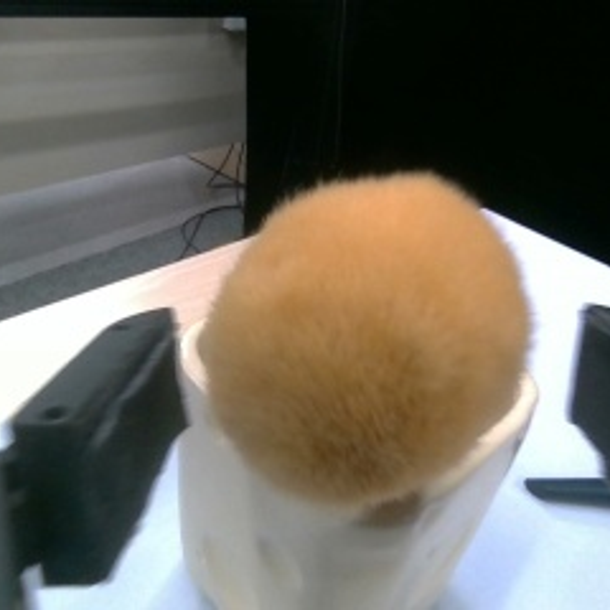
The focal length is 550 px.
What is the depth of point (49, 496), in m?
0.066
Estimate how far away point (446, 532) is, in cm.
14.0
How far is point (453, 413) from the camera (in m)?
0.063
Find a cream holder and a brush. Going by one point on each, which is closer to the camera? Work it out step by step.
Cream holder: at (283, 552), depth ≈ 13.1 cm
Brush: at (364, 336), depth ≈ 5.8 cm
Comparison: 5.8 < 13.1
Closer: brush
